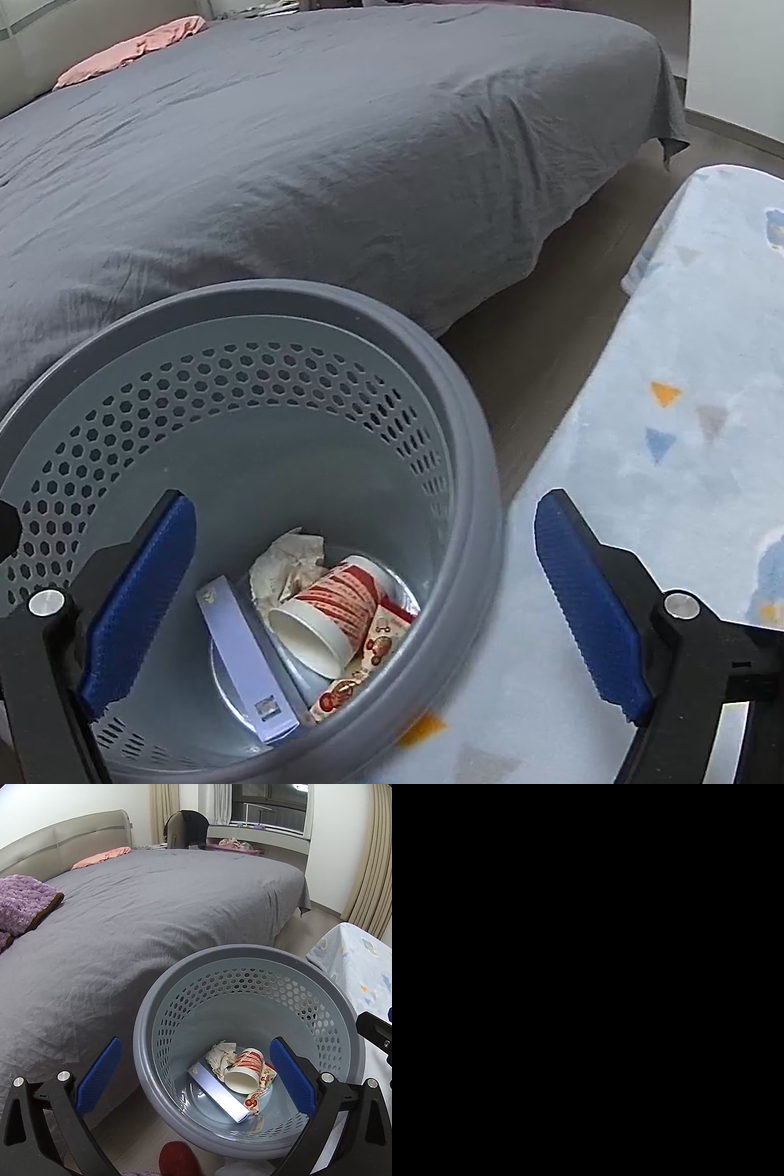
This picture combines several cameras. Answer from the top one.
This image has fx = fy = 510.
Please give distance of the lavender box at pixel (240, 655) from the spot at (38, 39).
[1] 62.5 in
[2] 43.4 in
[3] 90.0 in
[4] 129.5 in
[3] 90.0 in
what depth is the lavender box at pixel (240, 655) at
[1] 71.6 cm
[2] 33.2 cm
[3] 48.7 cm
[2] 33.2 cm
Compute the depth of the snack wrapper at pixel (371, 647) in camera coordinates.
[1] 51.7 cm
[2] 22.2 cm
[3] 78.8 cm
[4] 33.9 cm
[4] 33.9 cm
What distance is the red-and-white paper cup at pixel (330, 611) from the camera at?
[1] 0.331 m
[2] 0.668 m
[1] 0.331 m
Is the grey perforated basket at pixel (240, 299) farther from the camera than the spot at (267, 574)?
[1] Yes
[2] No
[2] No
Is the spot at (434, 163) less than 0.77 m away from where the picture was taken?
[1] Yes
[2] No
[1] Yes
